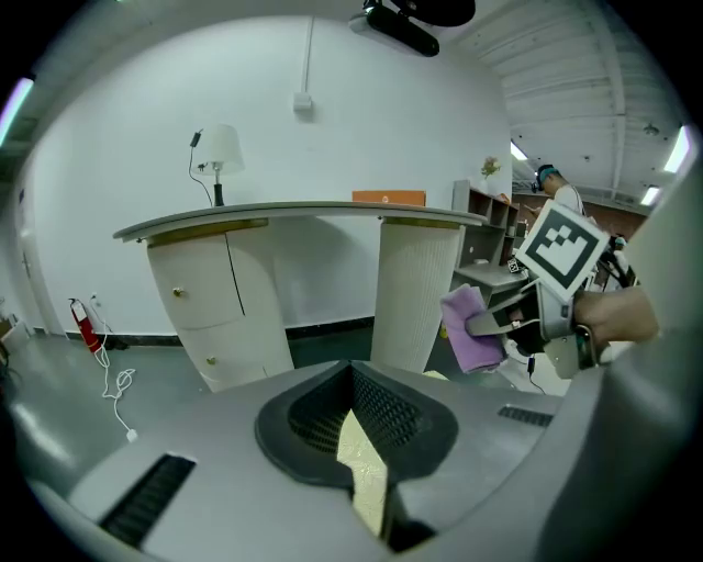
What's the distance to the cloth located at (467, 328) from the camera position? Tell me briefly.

That's 0.194 m.

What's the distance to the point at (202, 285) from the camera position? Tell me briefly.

That's 0.318 m.

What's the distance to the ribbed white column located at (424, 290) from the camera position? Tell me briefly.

That's 0.507 m.

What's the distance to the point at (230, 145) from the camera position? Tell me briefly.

That's 0.428 m.

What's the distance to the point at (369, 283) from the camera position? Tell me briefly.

That's 1.017 m.

